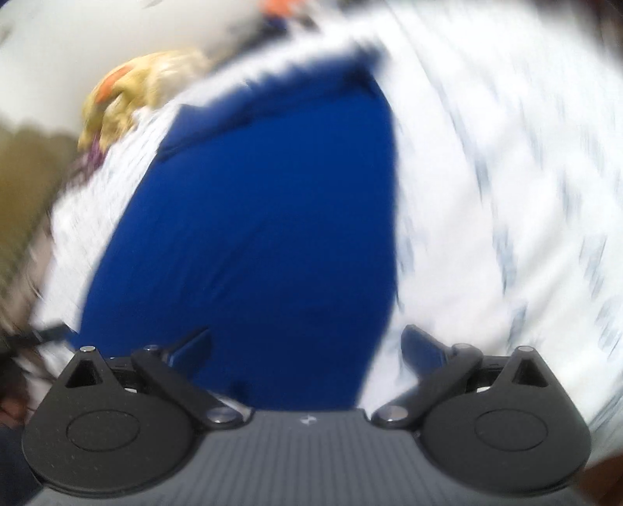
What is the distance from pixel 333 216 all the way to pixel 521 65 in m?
0.342

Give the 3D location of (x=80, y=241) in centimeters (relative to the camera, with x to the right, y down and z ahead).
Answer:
(-45.6, -4.0, 44.8)

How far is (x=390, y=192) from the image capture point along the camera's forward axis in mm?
205

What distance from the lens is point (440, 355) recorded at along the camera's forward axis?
3.36 inches

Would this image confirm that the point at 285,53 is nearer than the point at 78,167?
Yes

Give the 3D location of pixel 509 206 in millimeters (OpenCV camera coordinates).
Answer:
(133, -36, 157)

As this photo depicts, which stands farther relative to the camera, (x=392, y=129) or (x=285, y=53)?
(x=285, y=53)

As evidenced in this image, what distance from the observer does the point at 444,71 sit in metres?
0.282

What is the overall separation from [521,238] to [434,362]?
4.50 inches

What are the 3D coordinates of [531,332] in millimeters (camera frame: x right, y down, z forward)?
(117, 38, 116)

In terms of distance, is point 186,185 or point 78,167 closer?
point 186,185

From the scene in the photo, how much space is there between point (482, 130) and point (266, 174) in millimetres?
209

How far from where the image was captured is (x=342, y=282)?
0.594 feet

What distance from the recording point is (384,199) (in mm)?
204

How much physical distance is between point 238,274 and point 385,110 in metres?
0.216

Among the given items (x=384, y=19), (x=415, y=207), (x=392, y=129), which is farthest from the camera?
(x=384, y=19)

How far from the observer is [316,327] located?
17.1 cm

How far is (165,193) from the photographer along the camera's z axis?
13.99 inches

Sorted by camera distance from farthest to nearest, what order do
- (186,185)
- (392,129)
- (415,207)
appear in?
(186,185) > (392,129) > (415,207)

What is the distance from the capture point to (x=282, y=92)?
0.369 metres

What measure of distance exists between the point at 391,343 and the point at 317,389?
48 mm

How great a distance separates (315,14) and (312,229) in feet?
3.021

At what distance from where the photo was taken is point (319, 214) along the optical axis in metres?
0.221
